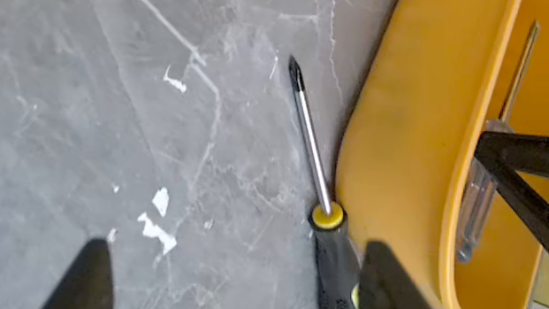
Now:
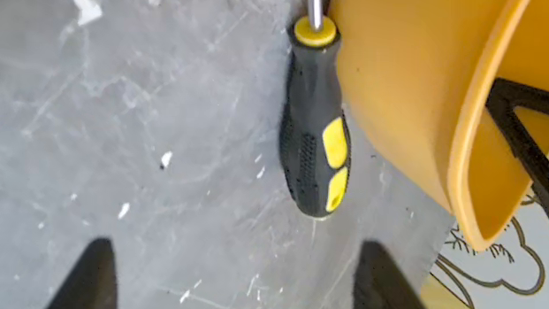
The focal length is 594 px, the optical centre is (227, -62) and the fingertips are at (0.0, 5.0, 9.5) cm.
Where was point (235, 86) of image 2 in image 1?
[273, 273]
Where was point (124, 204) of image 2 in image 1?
out of view
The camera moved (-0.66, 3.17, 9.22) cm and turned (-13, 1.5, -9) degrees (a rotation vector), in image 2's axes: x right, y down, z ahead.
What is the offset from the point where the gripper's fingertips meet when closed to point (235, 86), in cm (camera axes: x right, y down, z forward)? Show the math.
Match in image 1: (273, 273)
Lens distortion: small, but non-square pixels can throw off triangulation
Depth by eye ≈ 19.7 cm
Right of the camera ≈ 0.2 cm
Down from the camera ≈ 4.6 cm
From the fingertips = (right, down, depth) − fingertips = (0.2, 4.6, 19.7) − (0.0, 5.0, 9.5) = (0.2, -0.4, 10.2) cm
If I closed now, would that point be between the fingertips? no
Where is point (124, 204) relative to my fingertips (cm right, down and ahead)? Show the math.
Match in image 1: out of view, so can't triangulate
Depth by eye ≈ 17.4 cm
Right of the camera ≈ -3.0 cm
Down from the camera ≈ 7.3 cm
From the fingertips = (right, down, depth) − fingertips = (-3.0, 7.3, 17.4) − (0.0, 5.0, 9.5) = (-3.0, 2.3, 7.9) cm
If I closed now, would that point be between the fingertips? no
